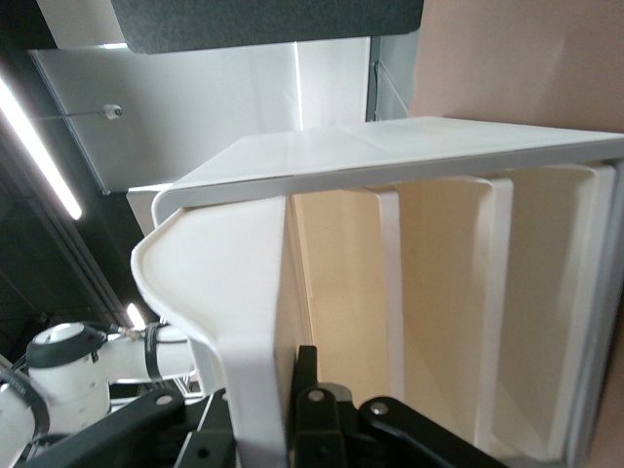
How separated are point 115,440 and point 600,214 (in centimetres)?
28.0

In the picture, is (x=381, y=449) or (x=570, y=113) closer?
(x=381, y=449)

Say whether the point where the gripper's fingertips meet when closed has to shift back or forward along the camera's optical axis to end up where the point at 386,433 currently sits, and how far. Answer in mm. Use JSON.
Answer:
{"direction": "back", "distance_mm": 62}

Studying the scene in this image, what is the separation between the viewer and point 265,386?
92mm

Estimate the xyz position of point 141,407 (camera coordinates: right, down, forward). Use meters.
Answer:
(-0.050, 0.049, 0.109)

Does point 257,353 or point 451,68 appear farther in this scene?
point 451,68

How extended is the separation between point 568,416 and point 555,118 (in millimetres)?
240

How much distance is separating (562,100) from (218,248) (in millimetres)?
299

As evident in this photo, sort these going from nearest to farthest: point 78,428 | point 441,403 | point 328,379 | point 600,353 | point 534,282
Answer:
point 600,353
point 534,282
point 441,403
point 328,379
point 78,428

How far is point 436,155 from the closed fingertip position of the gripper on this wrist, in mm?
147

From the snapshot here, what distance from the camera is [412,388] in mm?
401

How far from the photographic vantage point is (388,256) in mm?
239

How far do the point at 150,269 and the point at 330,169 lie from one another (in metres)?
0.114

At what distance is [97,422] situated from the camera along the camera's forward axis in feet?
0.339

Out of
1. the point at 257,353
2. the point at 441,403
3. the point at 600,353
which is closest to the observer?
the point at 257,353

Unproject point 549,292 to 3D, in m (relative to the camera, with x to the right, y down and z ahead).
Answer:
(0.181, 0.042, 0.289)

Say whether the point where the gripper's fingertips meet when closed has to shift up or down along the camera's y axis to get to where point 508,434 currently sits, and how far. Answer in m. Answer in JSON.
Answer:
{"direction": "down", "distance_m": 0.115}

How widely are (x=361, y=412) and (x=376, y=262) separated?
0.490 feet

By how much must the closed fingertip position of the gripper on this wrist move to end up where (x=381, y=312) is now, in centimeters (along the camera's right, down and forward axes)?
(5.7, -1.0, 10.1)

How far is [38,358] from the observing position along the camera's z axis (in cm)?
46.7

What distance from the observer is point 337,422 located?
0.336ft

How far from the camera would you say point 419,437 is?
0.098 metres

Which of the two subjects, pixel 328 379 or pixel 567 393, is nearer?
pixel 567 393

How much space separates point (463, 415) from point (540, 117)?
26.4 cm

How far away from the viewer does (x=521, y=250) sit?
11.83 inches

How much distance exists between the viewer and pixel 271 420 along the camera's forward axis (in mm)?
94

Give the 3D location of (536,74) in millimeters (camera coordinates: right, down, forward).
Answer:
(192, -142, 324)
